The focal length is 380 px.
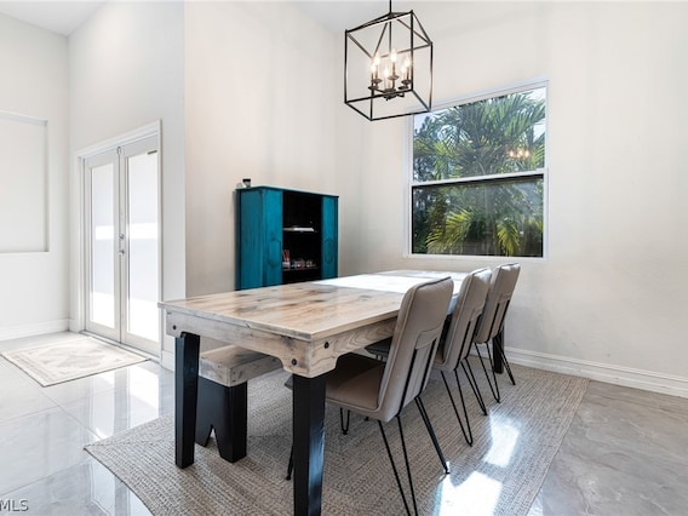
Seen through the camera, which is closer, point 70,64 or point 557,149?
point 557,149

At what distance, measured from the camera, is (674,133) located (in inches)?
111

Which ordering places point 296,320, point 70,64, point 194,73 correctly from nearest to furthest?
point 296,320
point 194,73
point 70,64

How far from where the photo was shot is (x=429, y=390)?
285 centimetres

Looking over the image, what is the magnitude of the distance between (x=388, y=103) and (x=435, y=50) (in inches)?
27.0

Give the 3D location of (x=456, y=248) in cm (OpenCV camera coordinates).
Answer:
(111, -9, 386)

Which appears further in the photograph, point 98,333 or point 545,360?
point 98,333

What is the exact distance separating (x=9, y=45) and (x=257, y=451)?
5.06m

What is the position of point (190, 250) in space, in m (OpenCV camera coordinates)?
(-1.25, -0.06, 3.07)

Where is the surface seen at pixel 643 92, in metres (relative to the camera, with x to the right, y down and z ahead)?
(2.21, -1.22, 2.92)

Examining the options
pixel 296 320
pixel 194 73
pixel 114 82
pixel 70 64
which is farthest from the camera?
pixel 70 64

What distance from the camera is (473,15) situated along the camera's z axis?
11.9 feet

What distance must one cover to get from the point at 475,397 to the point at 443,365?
2.89ft

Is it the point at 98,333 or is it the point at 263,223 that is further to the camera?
the point at 98,333

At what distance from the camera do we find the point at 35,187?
4.36 meters

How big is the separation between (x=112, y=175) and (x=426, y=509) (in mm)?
4151

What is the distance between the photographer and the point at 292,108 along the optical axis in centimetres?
404

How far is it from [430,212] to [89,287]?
13.1 feet

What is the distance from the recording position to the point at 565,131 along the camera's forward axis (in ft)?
10.6

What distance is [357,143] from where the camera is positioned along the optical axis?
4451 millimetres

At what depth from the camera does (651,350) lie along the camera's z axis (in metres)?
2.95

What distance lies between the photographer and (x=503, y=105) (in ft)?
11.7

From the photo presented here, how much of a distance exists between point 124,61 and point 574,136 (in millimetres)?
4149
